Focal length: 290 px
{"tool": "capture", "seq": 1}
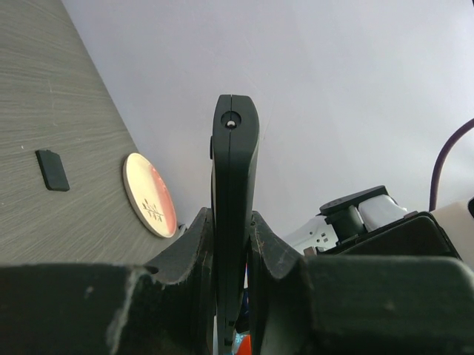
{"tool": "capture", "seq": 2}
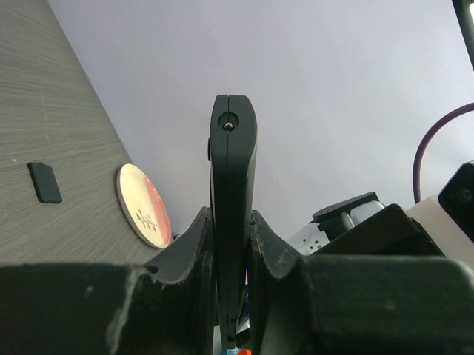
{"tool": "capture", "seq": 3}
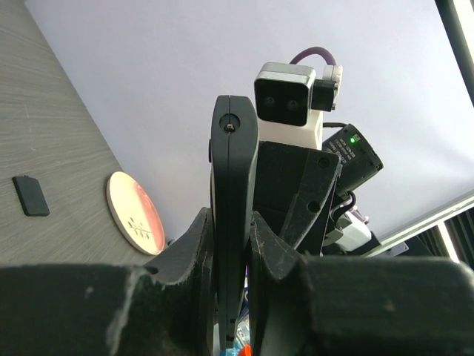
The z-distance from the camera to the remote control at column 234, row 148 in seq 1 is 8 cm.
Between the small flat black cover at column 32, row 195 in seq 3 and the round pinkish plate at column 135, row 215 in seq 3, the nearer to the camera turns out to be the small flat black cover.
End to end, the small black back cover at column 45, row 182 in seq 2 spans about 6 cm.
